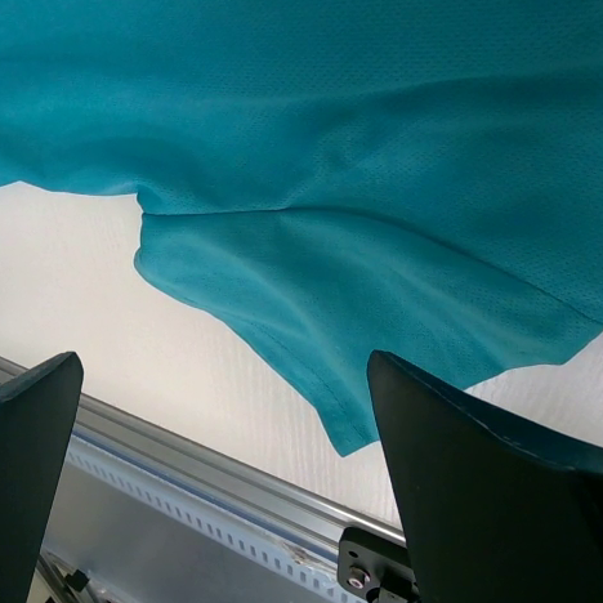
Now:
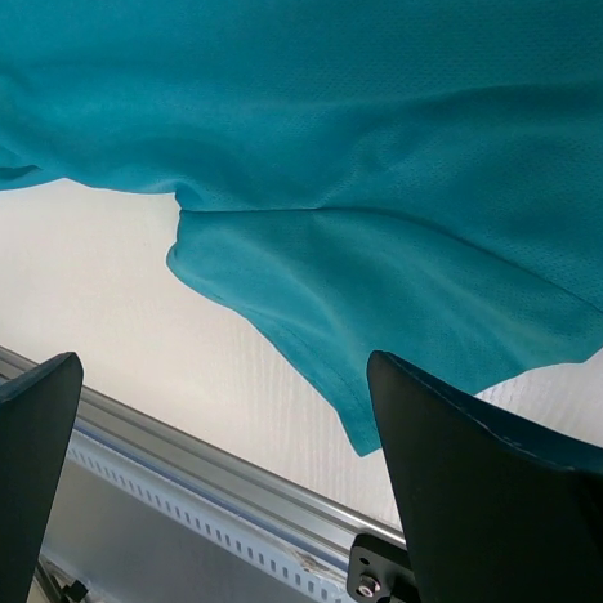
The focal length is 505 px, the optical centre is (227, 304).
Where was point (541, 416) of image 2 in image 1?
[527, 413]
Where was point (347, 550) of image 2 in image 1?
[336, 543]
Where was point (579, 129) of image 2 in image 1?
[552, 121]
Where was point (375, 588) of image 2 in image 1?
[365, 579]
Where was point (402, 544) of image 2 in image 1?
[395, 539]
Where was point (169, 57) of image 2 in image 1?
[120, 51]
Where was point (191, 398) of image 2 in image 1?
[173, 398]
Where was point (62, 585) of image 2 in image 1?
[64, 574]
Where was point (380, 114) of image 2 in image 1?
[343, 108]
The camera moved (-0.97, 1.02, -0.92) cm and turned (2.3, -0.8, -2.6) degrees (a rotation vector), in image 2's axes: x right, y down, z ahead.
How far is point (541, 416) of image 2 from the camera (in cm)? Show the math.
Match in image 1: (527, 413)
Lens distortion: small
Without the rotation = (527, 413) rotated by (-2.3, 0.8, 2.6) degrees = (534, 449)
Disparity in y = 449 - 416 = 33 px
Pixels from centre = 449 - 304 = 145 px
Depth = (focal length · move down - pixels from centre · move ahead) / disparity = (505 · 1.02 - 145 · (-0.92)) / 33 = (515.1 - (-133.4)) / 33 = 648.5 / 33 = 19.7 cm
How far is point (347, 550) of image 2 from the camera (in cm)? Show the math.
Match in image 1: (336, 543)
Lens distortion: small
Without the rotation = (336, 543) rotated by (-2.3, 0.8, 2.6) degrees = (334, 574)
Disparity in y = 574 - 550 = 24 px
Pixels from centre = 574 - 304 = 270 px
Depth = (focal length · move down - pixels from centre · move ahead) / disparity = (505 · 1.02 - 270 · (-0.92)) / 24 = (515.1 - (-248.4)) / 24 = 763.5 / 24 = 31.8 cm
